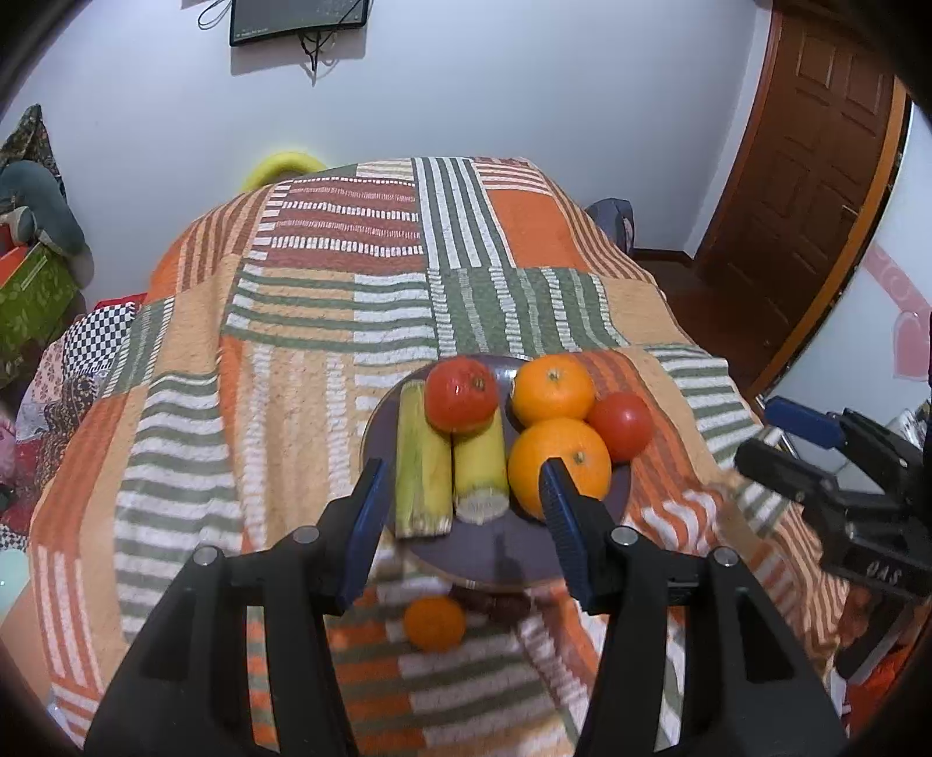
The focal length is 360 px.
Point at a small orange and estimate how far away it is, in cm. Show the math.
Location: (551, 385)
Endpoints: (512, 395), (593, 383)
Size in pixels = sqrt((593 - 512)^2 + (395 - 383)^2) = 82 px
Real size: about 6.1 cm
Depth = focal length * real size / size in pixels = 360 * 6.1 / 82 = 26.8 cm
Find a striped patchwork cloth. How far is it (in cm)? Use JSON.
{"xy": [309, 293], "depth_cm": 31.5}
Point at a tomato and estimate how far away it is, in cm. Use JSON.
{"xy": [619, 416], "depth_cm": 22.3}
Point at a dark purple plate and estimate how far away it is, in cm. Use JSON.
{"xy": [509, 553], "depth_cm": 20.4}
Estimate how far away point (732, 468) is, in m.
0.253
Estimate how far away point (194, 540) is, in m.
0.176
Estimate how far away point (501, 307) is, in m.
0.366
